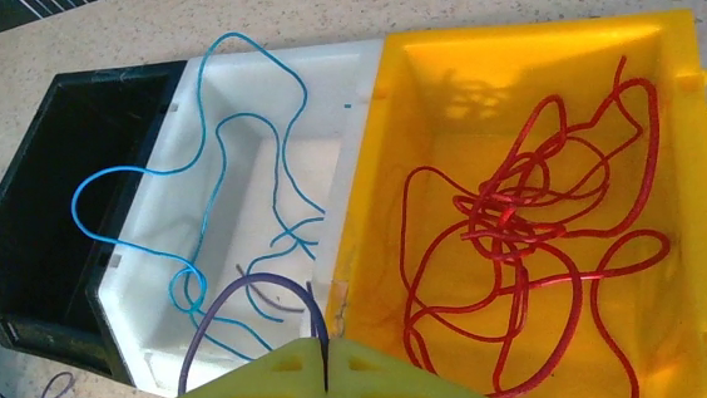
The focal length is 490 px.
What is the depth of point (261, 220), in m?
0.310
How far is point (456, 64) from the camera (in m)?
0.226
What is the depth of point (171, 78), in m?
0.286
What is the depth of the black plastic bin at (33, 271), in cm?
31.0
